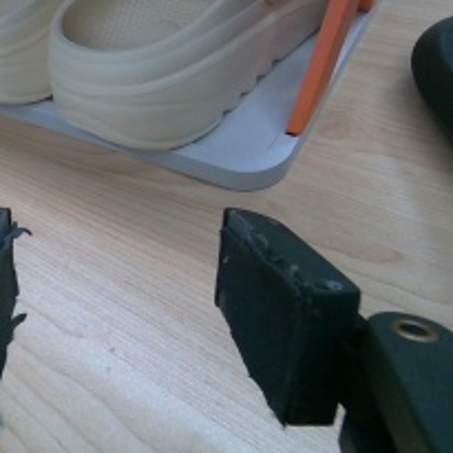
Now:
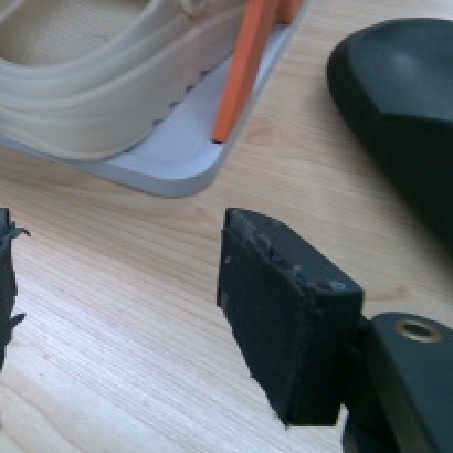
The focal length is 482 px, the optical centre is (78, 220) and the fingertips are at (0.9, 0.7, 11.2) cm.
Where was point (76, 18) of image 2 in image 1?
[142, 3]
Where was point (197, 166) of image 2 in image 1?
[270, 159]
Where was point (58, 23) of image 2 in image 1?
[124, 8]
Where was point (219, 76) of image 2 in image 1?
[293, 64]
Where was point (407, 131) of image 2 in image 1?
out of view
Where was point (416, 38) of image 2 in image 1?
out of view
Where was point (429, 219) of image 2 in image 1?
out of view
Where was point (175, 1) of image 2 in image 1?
out of view
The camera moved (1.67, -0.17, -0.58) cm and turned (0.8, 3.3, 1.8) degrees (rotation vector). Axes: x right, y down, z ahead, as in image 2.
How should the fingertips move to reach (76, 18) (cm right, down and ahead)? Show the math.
In image 1: (142, 3)
Lens distortion: small
With the camera's turn undone = (142, 3) rotated by (-0.8, -3.3, -1.8) degrees = (107, 11)
Shift in x = 107 - 76 = 31 px
Pixels from centre = 107 - 78 = 29 px
Depth = (focal length * move right - pixels from centre * move ahead) / shift = (482 * 1.67 - 29 * (-0.58)) / 31 = (804.94 - (-16.82)) / 31 = 821.76 / 31 = 26.5 cm
Right of the camera = (x - centre x) * depth / focal length = (76 - 78) * 26.5 / 482 = -0.1 cm
Down from the camera = (y - centre y) * depth / focal length = (18 - 220) * 26.5 / 482 = -11.1 cm
Offset = (right, down, depth) - fingertips = (-0.1, -11.1, 26.5) - (0.9, 0.7, 11.2) = (-1.0, -11.8, 15.3) cm
Between the fingers? no
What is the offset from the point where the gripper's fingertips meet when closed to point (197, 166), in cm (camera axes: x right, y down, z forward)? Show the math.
In image 1: (270, 159)
Lens distortion: small
With the camera's turn undone = (270, 159) rotated by (-0.8, -3.3, -1.8) degrees = (236, 162)
Shift in x = 236 - 197 = 39 px
Pixels from centre = 236 - 78 = 158 px
Depth = (focal length * move right - pixels from centre * move ahead) / shift = (482 * 1.67 - 158 * (-0.58)) / 39 = (804.94 - (-91.64)) / 39 = 896.58 / 39 = 23.0 cm
Right of the camera = (x - centre x) * depth / focal length = (197 - 78) * 23.0 / 482 = 5.7 cm
Down from the camera = (y - centre y) * depth / focal length = (166 - 220) * 23.0 / 482 = -2.6 cm
Offset = (right, down, depth) - fingertips = (5.7, -2.6, 23.0) - (0.9, 0.7, 11.2) = (4.8, -3.3, 11.8) cm
Between the fingers? no
